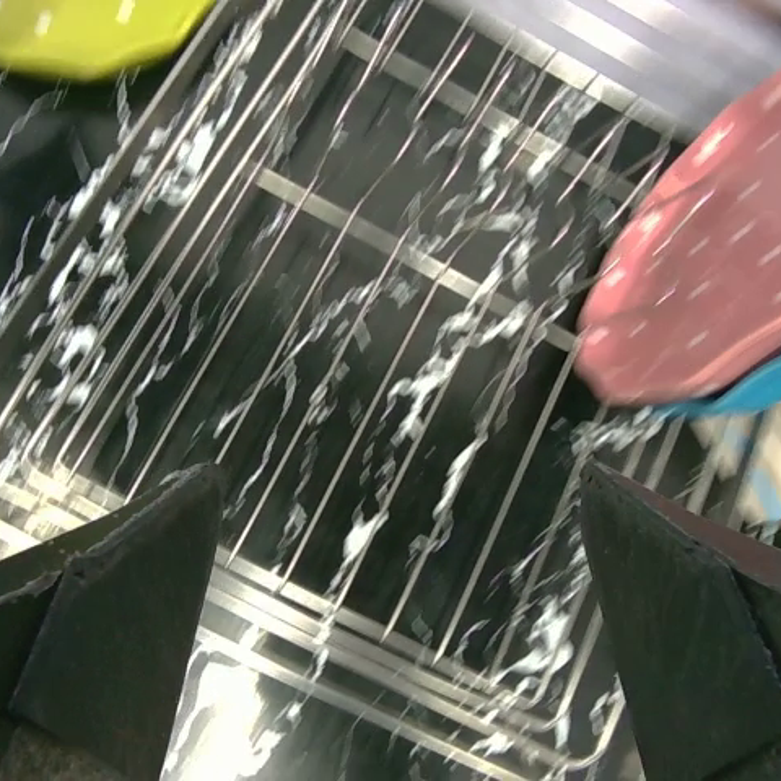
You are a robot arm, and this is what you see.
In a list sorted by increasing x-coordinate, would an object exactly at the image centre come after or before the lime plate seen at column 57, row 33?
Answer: after
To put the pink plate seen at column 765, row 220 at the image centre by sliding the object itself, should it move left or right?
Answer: left
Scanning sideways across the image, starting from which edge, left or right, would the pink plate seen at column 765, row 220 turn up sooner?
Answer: right
